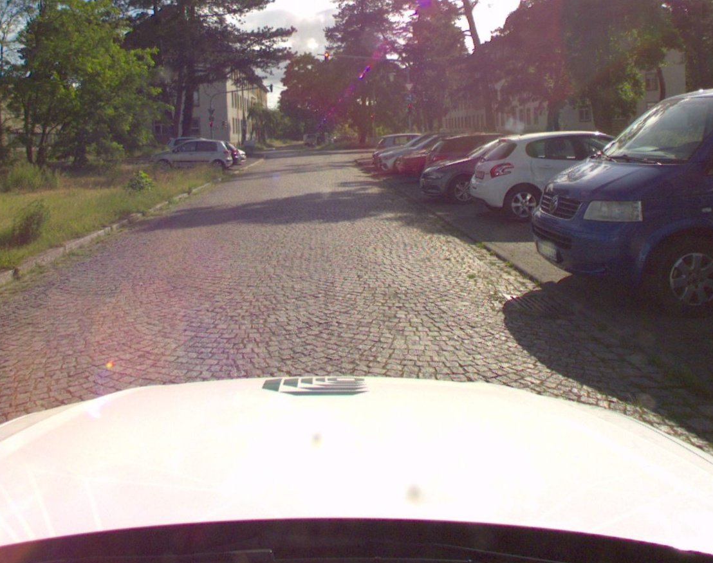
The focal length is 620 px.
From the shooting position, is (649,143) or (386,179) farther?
(386,179)

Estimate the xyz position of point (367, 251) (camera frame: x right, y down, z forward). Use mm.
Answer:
(118, -388, 8156)

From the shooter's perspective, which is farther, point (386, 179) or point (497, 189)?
point (386, 179)

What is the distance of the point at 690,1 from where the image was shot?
58892 mm

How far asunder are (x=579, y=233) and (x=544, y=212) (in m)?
0.76

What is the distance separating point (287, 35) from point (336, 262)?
42.6 metres

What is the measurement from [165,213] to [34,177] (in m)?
7.85

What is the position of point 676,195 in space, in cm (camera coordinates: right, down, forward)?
(265, -73, 541)

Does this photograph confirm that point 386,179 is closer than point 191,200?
No

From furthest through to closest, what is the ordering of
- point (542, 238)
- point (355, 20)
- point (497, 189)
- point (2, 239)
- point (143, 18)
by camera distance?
point (355, 20)
point (143, 18)
point (497, 189)
point (2, 239)
point (542, 238)

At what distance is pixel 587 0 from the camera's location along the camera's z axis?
26.2 meters

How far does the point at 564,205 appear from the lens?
605 cm

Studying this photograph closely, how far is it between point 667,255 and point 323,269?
11.1 feet

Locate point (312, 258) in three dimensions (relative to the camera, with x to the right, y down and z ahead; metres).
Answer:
(-0.56, -0.28, 7.74)

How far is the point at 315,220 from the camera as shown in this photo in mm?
11063

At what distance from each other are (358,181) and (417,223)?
10.0 metres

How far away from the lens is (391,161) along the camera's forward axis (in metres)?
23.4

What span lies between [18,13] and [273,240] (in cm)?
2051

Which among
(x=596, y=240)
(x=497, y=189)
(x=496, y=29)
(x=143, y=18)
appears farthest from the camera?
(x=143, y=18)

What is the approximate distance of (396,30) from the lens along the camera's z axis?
63479mm

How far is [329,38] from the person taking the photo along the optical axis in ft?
217

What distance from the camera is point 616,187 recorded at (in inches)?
216

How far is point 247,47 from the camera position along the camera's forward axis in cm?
4570
